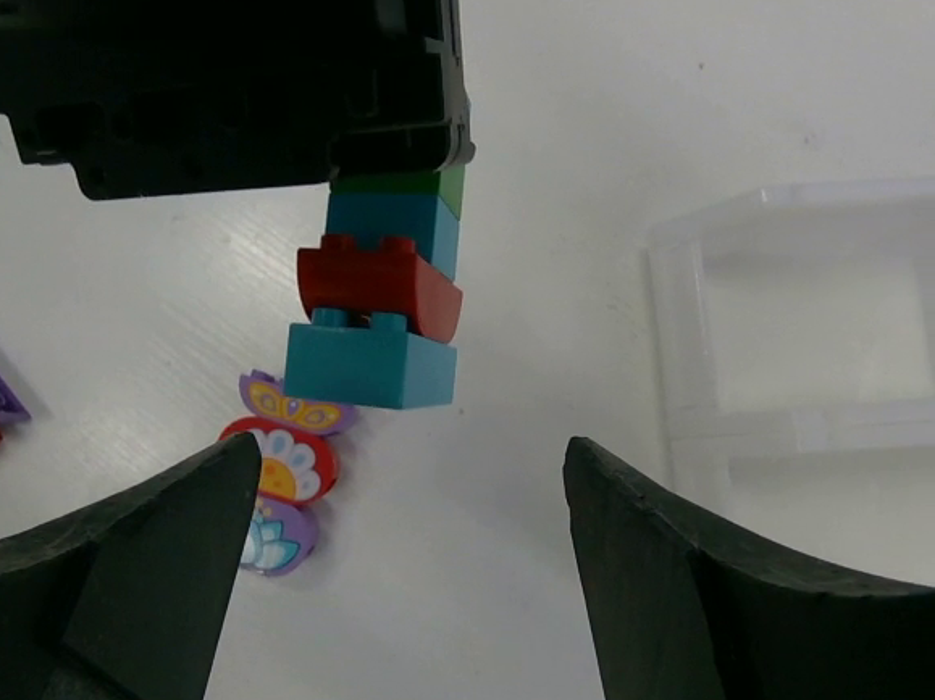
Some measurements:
(1) As the frame is displayed, does the light blue brick @ (359, 366) sit down or up from the green brick @ (444, 183)? Format: JSON
Solution: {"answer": "down"}
(2) Would the light blue brick @ (359, 366) be narrow enough for fingers opened to 0.7 cm? Format: JSON
Solution: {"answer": false}
